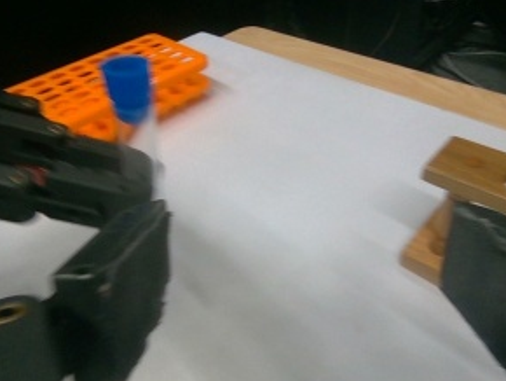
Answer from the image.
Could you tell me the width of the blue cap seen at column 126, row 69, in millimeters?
About 14 mm, judging by the image.
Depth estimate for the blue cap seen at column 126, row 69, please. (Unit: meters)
It's about 0.122 m away.
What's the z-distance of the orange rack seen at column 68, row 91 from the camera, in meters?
I'd say 0.383 m.
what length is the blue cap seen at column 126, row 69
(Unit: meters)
around 0.021 m
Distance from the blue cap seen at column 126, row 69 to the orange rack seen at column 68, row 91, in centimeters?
Straight line: 31.3 cm.
